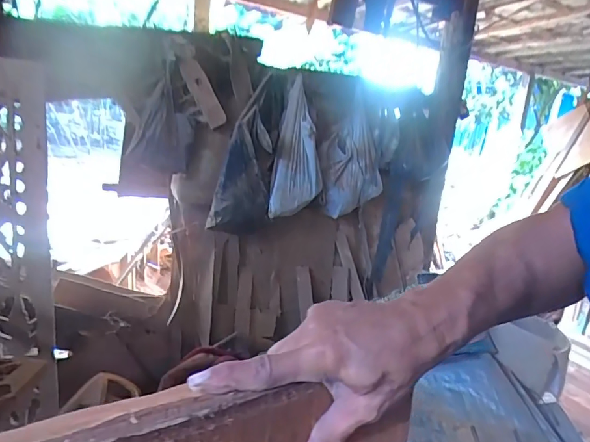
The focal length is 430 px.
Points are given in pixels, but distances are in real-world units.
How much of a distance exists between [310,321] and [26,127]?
0.81m

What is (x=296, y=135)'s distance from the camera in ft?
4.71

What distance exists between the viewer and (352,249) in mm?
1690

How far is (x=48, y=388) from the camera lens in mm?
884

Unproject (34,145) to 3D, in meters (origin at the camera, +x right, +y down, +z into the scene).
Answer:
(-0.523, -0.152, 0.867)

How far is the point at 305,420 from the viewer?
0.30 m

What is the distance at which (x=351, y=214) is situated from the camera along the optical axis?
1.61m

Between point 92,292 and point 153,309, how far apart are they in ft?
0.63

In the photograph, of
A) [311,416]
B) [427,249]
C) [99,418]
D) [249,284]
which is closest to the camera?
[99,418]

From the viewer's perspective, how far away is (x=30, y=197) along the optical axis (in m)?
0.88

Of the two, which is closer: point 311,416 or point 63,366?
point 311,416

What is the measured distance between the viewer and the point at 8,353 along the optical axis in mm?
862

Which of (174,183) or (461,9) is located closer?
(174,183)

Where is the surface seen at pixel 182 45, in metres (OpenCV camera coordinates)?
(-0.311, -0.485, 1.196)

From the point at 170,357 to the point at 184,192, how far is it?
542 mm

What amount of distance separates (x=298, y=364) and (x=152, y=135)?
983mm

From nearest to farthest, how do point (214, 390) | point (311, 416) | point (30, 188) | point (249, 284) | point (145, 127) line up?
point (214, 390), point (311, 416), point (30, 188), point (145, 127), point (249, 284)

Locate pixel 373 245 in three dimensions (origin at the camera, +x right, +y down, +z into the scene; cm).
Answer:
(31.2, 9.8, 173.0)

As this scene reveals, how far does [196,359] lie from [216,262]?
1.018 feet

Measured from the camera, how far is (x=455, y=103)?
74.65 inches

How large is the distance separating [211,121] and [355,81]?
2.607 feet

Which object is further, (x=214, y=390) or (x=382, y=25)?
(x=382, y=25)

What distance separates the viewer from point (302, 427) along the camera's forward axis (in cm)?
29.8
